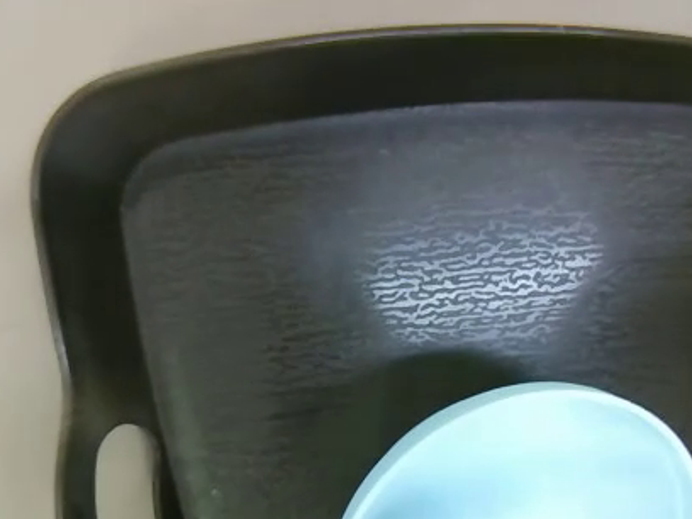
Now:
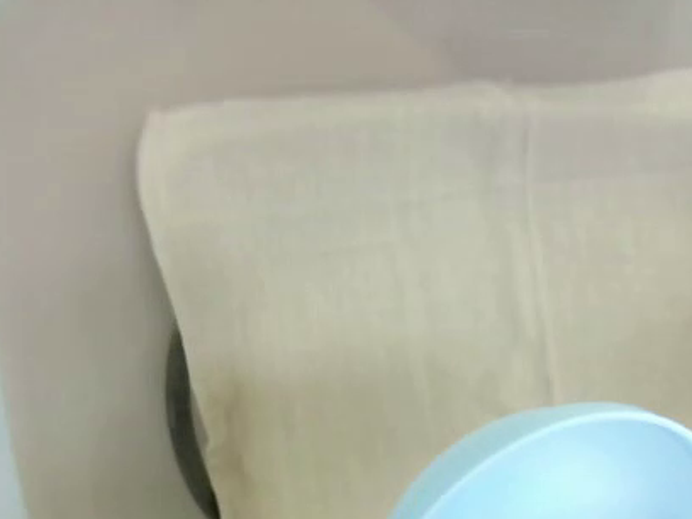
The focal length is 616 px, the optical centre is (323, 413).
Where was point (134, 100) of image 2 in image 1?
[29, 24]
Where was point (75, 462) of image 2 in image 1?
out of view
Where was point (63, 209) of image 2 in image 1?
out of view
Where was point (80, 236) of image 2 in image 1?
out of view
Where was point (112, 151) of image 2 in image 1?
out of view
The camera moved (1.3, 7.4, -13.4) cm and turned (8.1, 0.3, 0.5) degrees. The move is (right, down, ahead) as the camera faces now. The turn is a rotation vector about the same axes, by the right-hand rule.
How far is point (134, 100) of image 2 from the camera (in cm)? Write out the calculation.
Match in image 1: (29, 24)
Lens distortion: too large to triangulate
Depth by eye: about 28.8 cm
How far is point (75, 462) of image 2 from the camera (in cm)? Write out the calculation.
Match in image 1: out of view, so can't triangulate
Depth by eye: about 30.8 cm
